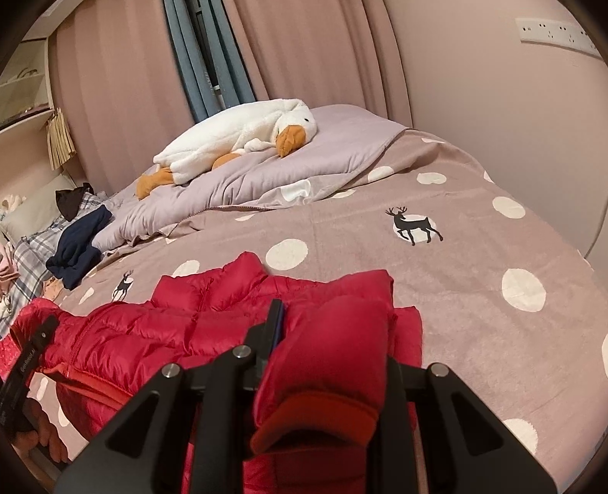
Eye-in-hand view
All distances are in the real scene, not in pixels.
Prompt: Tell me the distance between pixel (236,236) and pixel (190,222).
Response: 15.8 cm.

Prompt: In this picture, how far from the camera is pixel (190,222)?
Response: 51.1 cm.

Prompt: What is the direct line distance between pixel (249,81) and pixel (121,187)?
Response: 113.1 cm.

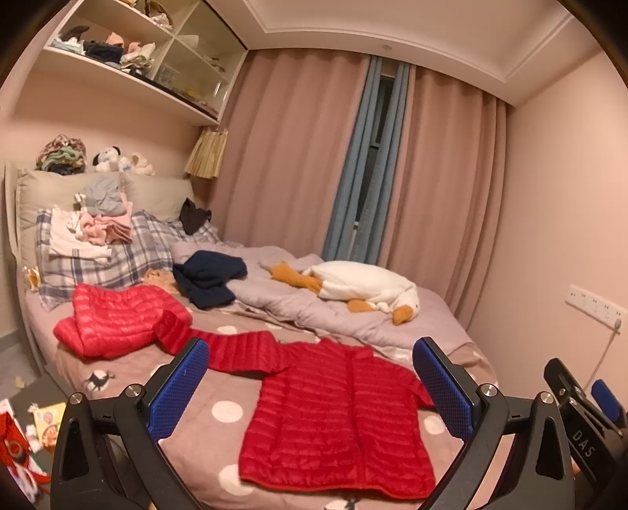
Prompt: Tell me the distance between pixel (310,182) and pixel (457,333).
Response: 136.2 cm.

Prompt: In this picture, how far from the camera is pixel (387,310)?
Response: 105.6 cm.

Prompt: What is the direct line distance between pixel (347,309) and pixel (212,329)?
Response: 58.1 cm.

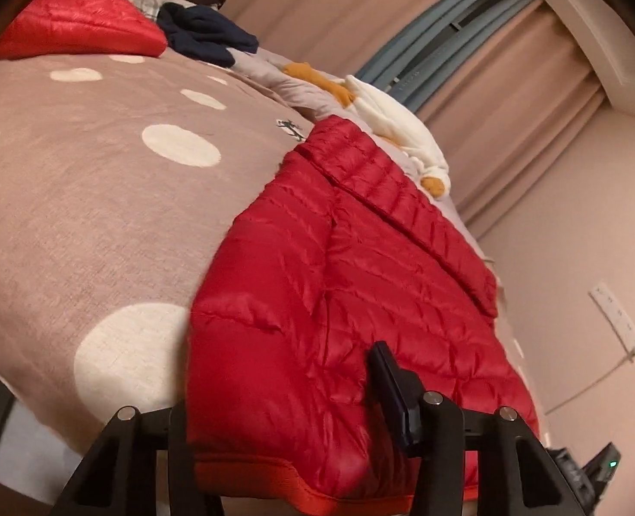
Prompt: Tell me the distance between pixel (372,104) and pixel (106,265).
Response: 88.1 cm.

Prompt: In this picture, how far from the camera is pixel (106,265)?
Response: 8.0 cm.

Prompt: What is the direct line distance between pixel (519,217) and pixel (216,186)?
Response: 180.4 cm.

